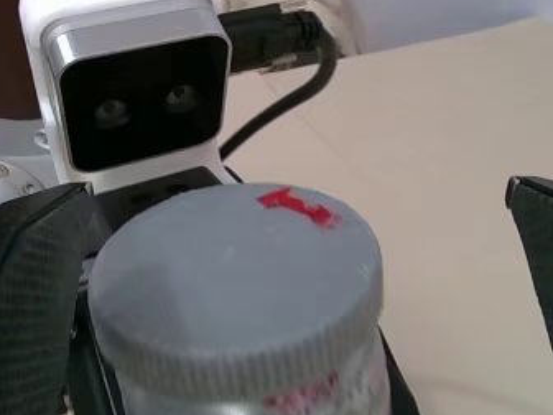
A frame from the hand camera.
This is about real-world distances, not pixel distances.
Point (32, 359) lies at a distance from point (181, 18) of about 8.9 centimeters.
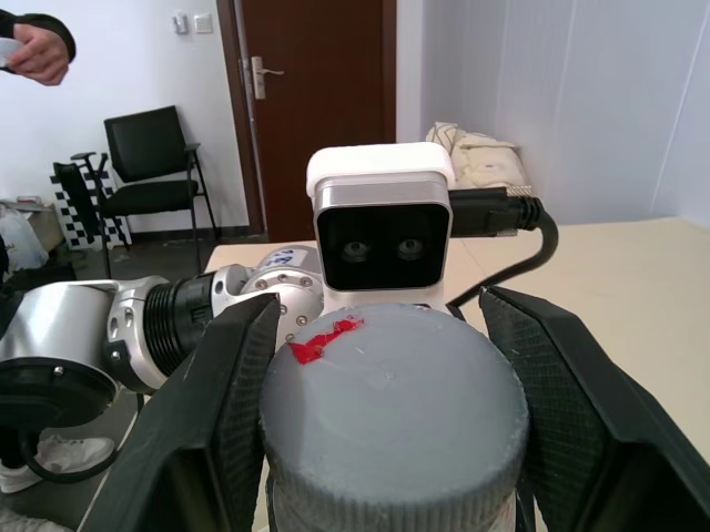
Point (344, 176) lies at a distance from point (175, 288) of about 14.8 centimeters.
